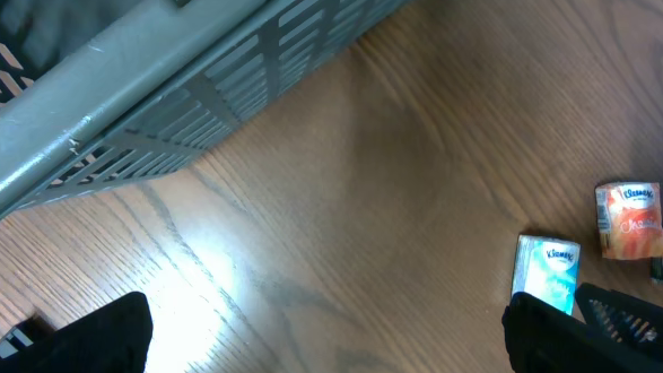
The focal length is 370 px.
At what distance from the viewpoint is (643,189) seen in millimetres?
362

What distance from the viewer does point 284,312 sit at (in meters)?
0.351

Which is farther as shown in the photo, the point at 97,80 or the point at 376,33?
the point at 376,33

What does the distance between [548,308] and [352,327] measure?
11.74 inches

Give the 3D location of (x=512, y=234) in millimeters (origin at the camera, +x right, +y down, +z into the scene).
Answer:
(185, 49, 377)

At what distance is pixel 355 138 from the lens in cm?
36.1

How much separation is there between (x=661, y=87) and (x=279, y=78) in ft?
1.376

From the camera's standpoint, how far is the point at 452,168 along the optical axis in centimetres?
37.2

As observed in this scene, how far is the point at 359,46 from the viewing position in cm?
36.3

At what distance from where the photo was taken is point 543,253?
0.348m

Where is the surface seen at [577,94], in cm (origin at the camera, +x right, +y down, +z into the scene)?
(26.0, -9.7, 38.8)

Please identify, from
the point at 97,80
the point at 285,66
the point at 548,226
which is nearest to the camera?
the point at 97,80

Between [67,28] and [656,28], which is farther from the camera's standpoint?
[656,28]

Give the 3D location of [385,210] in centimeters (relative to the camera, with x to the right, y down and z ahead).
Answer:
(5.3, 2.4, 36.3)

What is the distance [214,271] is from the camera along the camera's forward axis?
345 millimetres

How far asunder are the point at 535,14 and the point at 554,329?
0.412m

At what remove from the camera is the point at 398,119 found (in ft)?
1.202

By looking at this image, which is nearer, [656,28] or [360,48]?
[360,48]

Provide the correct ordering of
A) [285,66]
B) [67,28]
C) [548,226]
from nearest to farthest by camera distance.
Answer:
[285,66], [67,28], [548,226]

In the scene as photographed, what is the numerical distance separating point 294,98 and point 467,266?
240 mm

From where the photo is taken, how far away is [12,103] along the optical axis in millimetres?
105

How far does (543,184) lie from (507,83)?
11.2cm

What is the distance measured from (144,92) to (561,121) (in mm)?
407
